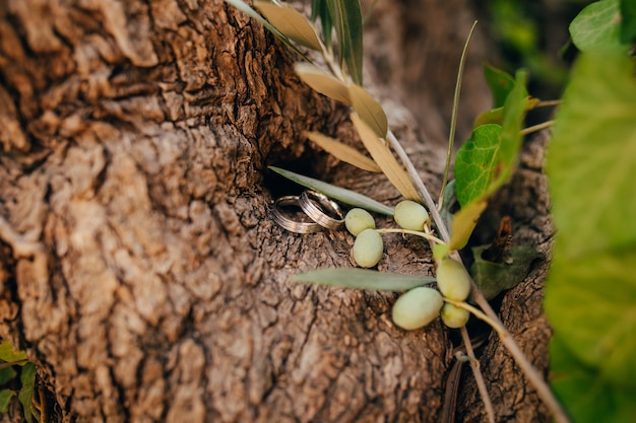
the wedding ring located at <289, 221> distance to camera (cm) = 26.8
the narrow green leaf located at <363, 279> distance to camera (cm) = 22.9
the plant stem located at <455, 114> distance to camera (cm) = 25.4
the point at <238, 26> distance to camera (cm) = 26.4
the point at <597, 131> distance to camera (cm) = 19.2
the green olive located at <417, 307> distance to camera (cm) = 22.9
